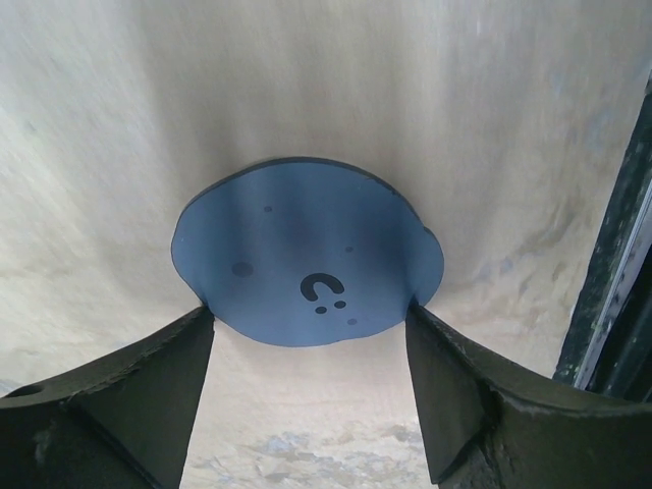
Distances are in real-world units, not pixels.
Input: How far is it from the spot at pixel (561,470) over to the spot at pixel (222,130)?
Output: approximately 9.8 centimeters
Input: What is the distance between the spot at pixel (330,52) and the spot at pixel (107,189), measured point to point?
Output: approximately 7.3 centimeters
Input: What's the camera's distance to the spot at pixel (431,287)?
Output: approximately 14.2 centimeters
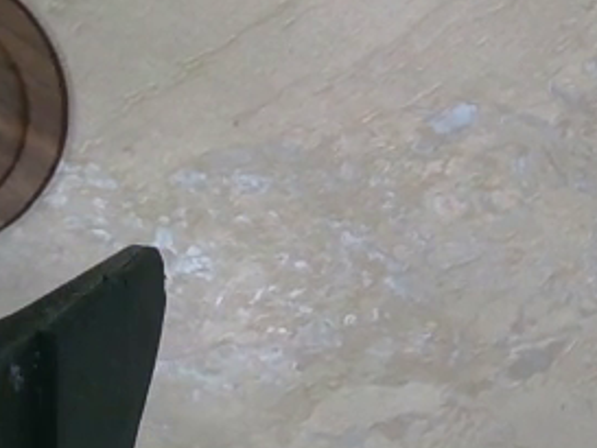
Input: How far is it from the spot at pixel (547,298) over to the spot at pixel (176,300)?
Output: approximately 13.1 centimeters
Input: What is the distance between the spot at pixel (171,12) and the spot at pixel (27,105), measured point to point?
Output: approximately 5.0 centimeters
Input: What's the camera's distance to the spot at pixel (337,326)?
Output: approximately 30.0 centimeters
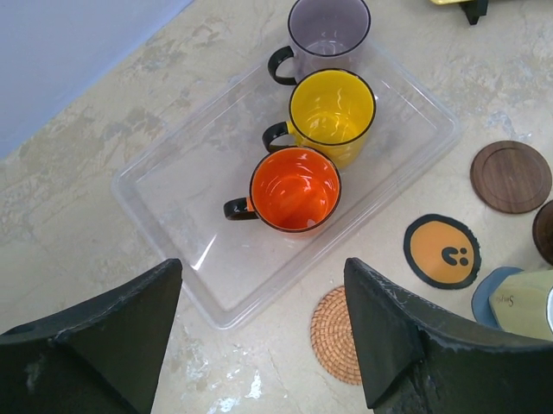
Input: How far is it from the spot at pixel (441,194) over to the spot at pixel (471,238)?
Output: approximately 6.0 centimeters
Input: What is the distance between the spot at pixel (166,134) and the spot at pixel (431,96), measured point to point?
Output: approximately 34.9 centimeters
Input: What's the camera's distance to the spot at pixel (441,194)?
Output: approximately 40.1 centimeters
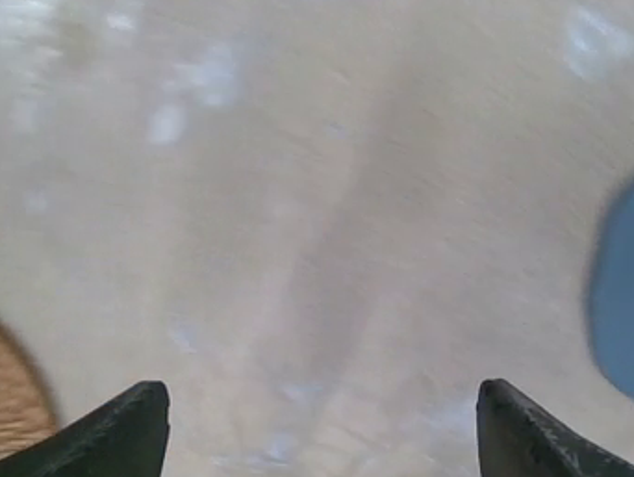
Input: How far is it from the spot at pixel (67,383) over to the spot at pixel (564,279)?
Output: approximately 14.8 centimeters
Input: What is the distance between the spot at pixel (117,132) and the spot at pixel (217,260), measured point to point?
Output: approximately 4.2 centimeters
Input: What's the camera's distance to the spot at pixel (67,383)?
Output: approximately 21.7 centimeters
